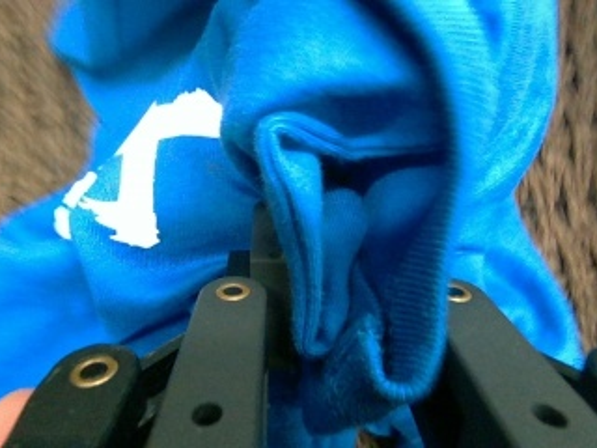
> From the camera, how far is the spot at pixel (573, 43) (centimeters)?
15.3 cm, roughly.
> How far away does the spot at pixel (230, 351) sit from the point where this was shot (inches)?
Looks like 2.4 in.
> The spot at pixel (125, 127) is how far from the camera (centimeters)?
Estimated at 11.6 cm.
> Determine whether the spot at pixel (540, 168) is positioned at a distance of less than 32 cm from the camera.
Yes
